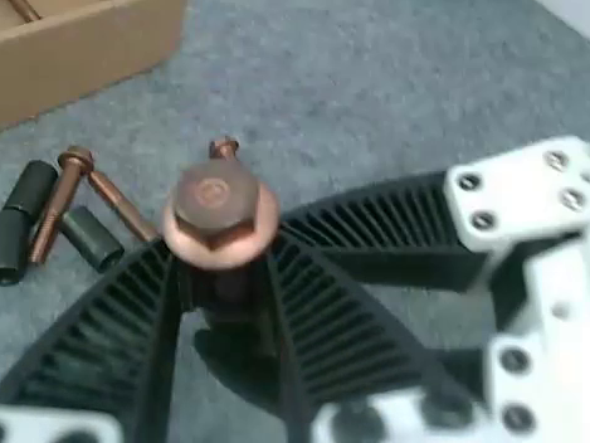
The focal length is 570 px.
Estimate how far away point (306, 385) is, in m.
0.077
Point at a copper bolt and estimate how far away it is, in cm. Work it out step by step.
Position in the image: (77, 162)
Endpoints: (31, 248), (84, 147)
Size in pixels = sqrt((84 - 31)^2 + (248 - 147)^2) = 114 px
Real size ≈ 6.5 cm
Depth = focal length * real size / size in pixels = 570 * 6.5 / 114 = 32.5 cm
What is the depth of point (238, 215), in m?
0.104
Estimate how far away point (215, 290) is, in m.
0.114
